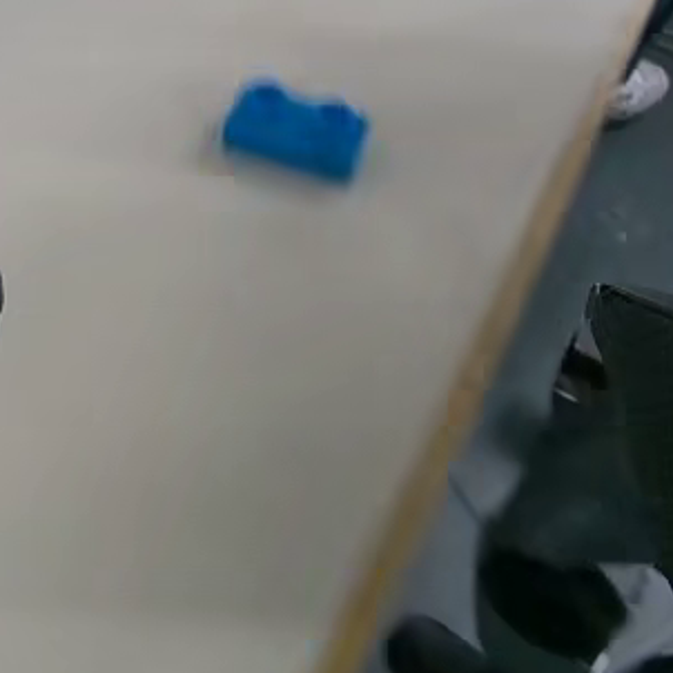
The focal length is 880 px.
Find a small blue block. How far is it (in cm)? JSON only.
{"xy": [281, 125], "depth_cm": 20.3}
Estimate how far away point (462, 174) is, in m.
0.21
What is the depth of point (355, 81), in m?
0.23
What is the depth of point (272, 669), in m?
0.13
